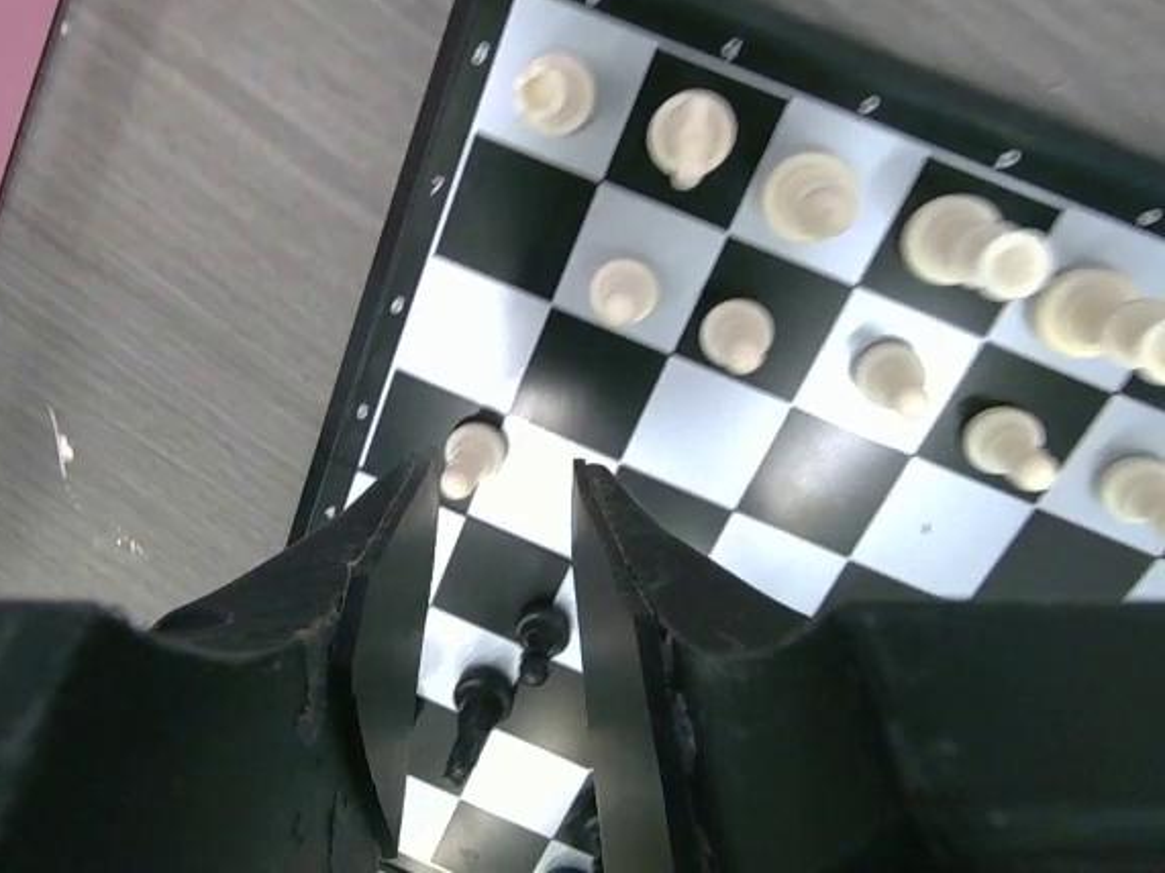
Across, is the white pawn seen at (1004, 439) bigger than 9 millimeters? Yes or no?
Yes.
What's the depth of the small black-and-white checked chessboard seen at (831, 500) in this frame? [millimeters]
Somewhere near 197 millimeters.
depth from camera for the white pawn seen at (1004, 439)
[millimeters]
The white pawn seen at (1004, 439) sits about 178 millimeters away.
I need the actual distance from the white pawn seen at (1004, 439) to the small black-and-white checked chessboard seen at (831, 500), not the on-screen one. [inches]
~1.6 inches
